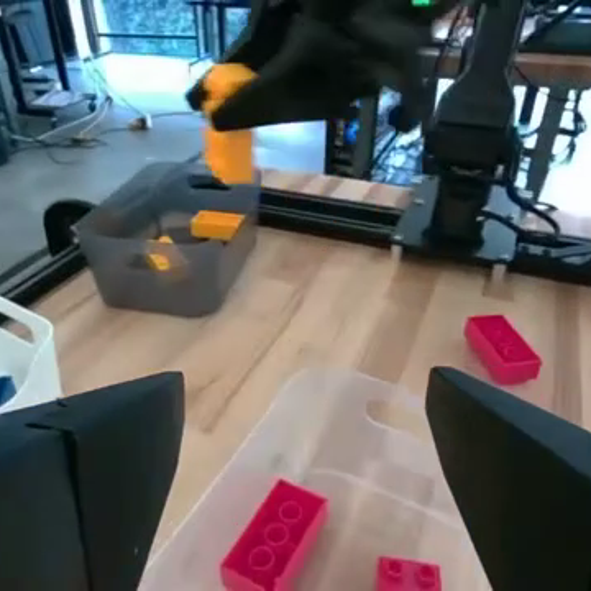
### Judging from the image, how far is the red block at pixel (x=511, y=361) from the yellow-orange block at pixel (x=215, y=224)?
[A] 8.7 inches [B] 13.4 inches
B

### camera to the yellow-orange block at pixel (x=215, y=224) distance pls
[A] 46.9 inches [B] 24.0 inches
B

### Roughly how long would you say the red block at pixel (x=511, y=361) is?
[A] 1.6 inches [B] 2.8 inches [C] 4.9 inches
B

